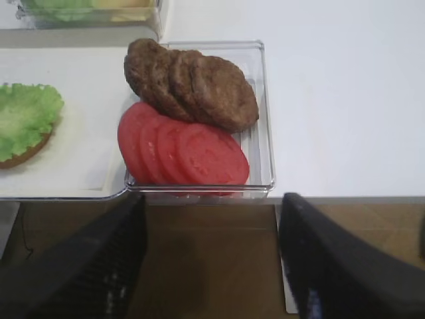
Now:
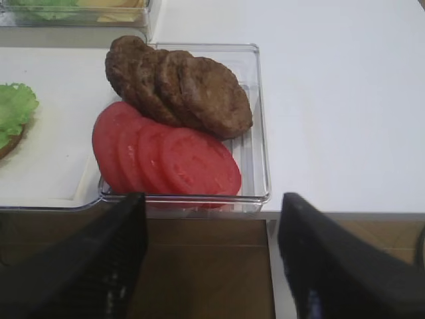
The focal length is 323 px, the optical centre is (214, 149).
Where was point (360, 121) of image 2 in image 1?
[360, 111]
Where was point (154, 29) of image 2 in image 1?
[164, 26]
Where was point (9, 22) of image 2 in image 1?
[30, 25]
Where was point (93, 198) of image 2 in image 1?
[120, 188]
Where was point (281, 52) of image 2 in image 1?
[285, 45]
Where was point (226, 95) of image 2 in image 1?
[234, 91]
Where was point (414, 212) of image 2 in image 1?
[406, 196]
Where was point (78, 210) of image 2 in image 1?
[106, 199]
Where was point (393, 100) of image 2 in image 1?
[391, 89]
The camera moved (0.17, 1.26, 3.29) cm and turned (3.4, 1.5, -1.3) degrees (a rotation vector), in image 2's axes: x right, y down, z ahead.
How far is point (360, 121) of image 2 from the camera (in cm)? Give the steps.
Same point in image 1: (360, 111)
Lens distortion: small
Corrected for the turn = (360, 111) rotated by (-3.4, -1.5, 1.3) degrees = (350, 134)
Disparity in y = 134 − 121 = 13 px
Pixels from centre = 134 − 149 = -15 px
Depth = (focal length × move down − pixels from centre × move ahead) / disparity = (323 × 1.26 − (-15) × 3.29) / 13 = (406.98 − (-49.35)) / 13 = 456.33 / 13 = 35.1 cm
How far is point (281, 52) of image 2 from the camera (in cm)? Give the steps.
Same point in image 1: (285, 45)
Lens distortion: small
Corrected for the turn = (285, 45) rotated by (-3.4, -1.5, 1.3) degrees = (277, 68)
Disparity in y = 68 − 52 = 16 px
Pixels from centre = 68 − 149 = -81 px
Depth = (focal length × move down − pixels from centre × move ahead) / disparity = (323 × 1.26 − (-81) × 3.29) / 16 = (406.98 − (-266.49)) / 16 = 673.47 / 16 = 42.1 cm
